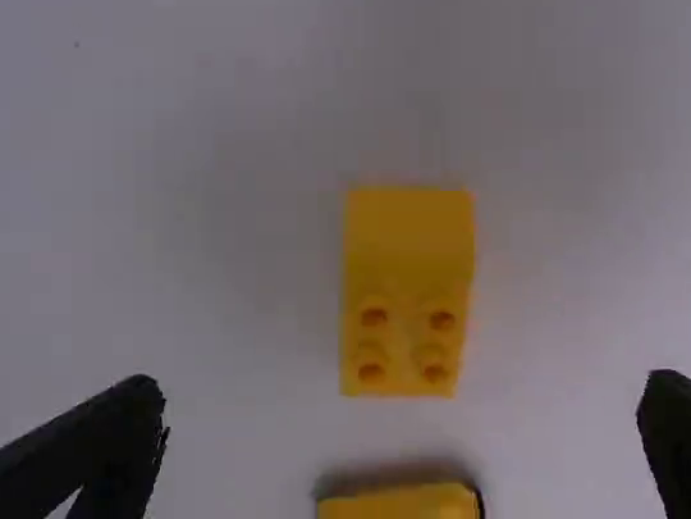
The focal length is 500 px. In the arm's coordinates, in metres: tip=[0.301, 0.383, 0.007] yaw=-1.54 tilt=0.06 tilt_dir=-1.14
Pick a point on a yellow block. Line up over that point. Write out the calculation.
Yellow block: pixel (448, 500)
Going straight down, the gripper lands at: (399, 336)
Offset right in the image ≈ 0.015 m
Offset up in the image ≈ -0.071 m
Image right, in the arm's axes = (cos(yaw), sin(yaw)) = (cos(-1.54), sin(-1.54)) = (0.031, -1.000)
Image up, in the arm's axes = (-sin(yaw), cos(yaw)) = (1.000, 0.031)
Move = offset right * image right + offset up * image up = 0.015 * (0.031, -1.000) + (-0.071) * (1.000, 0.031) = (-0.071, -0.017) m
Goal = tip + move = (0.301, 0.383) + (-0.071, -0.017) = (0.230, 0.366) m
Length of the move = sqrt((-0.071)^2 + (-0.017)^2) = 0.073 m
Lined up to begin with (within 0.02 m)? 0.073 >= 0.02, so no
